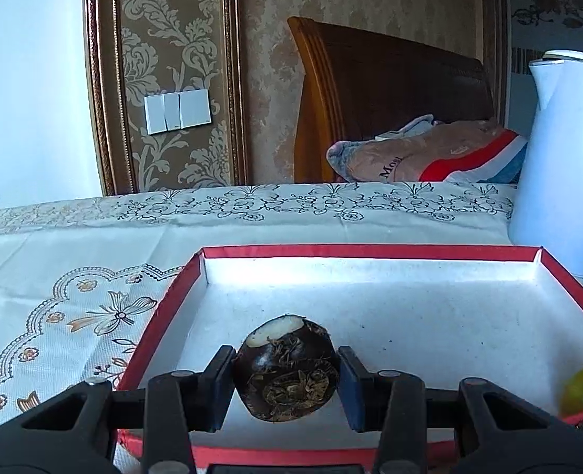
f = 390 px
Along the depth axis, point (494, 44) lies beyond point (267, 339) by 2.380 m.
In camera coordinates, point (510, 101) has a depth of 3.128 m.
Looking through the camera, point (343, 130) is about 1.211 m away.
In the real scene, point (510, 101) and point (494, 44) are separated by 0.799 m, point to point.
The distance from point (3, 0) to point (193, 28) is 0.475 m.
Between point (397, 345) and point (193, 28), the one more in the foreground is point (397, 345).
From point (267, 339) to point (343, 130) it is 1.152 m.
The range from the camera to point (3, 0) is 0.553 m.
